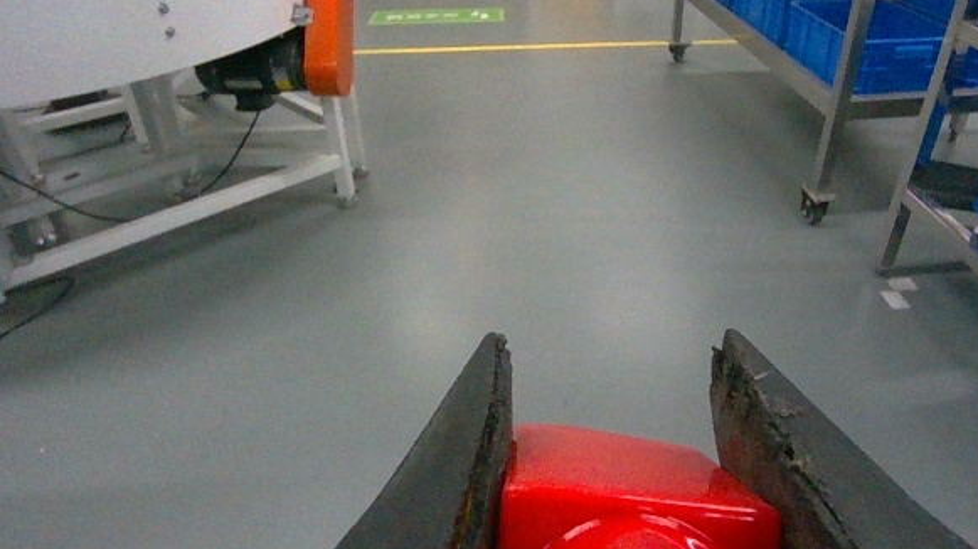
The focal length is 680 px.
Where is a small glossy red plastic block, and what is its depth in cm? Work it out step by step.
Position in the image: (618, 521)
Opposite edges: (502, 515), (776, 515)
Apparent span = 776 - 502 = 274 px
Actual span: about 3.2 cm
Distance from the camera = focal length * actual span / apparent span = 680 * 3.2 / 274 = 7.9 cm
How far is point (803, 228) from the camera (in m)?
2.019
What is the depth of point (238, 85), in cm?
176.7
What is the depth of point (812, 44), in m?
2.018
